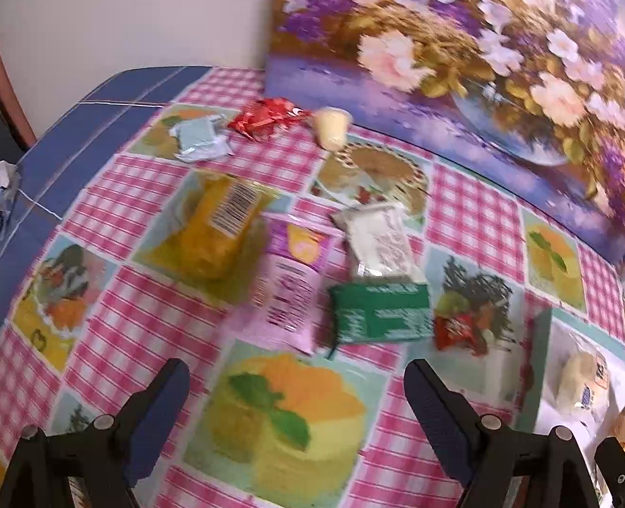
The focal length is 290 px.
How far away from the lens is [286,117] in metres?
0.288

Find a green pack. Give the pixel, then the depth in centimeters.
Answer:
[384, 320], 18.8 centimeters

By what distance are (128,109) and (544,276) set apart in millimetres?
620

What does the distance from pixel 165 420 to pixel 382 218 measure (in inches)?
8.39

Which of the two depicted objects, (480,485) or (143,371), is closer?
(480,485)

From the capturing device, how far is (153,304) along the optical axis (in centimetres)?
20.7

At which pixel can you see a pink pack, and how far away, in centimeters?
[292,289], 18.5 centimeters

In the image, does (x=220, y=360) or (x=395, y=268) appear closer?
(x=220, y=360)

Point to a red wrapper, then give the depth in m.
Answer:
(268,116), 0.275 m

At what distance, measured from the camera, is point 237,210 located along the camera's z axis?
0.682 ft

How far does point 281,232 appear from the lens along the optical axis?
0.206 meters

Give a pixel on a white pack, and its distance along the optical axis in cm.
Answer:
[379,241], 22.9 cm

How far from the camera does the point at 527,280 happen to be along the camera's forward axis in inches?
9.60

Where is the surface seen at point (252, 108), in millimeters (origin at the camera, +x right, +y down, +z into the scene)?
(-63, -163, 290)

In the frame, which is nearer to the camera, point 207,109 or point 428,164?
point 428,164

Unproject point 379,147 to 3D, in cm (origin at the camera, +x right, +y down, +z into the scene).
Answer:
(7.9, -12.5, 32.0)

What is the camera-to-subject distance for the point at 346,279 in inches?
9.06

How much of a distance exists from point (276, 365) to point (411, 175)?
0.237m

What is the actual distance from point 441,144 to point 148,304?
35.2cm

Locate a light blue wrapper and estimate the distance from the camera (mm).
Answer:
[201,139], 275 mm

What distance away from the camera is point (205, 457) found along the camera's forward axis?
15.3cm

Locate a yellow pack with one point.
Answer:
(220, 227)

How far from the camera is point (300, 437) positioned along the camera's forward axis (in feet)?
0.547
